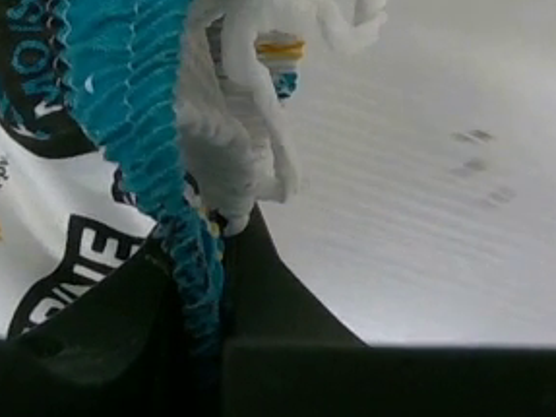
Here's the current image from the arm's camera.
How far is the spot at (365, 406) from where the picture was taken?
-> 34 millimetres
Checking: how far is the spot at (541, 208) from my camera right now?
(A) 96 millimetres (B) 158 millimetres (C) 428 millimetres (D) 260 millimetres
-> (D) 260 millimetres
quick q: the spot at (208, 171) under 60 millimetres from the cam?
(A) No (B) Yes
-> (A) No
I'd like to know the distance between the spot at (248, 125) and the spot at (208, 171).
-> 12 millimetres
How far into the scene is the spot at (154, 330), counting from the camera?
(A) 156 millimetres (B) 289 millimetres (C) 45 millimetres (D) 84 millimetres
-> (D) 84 millimetres
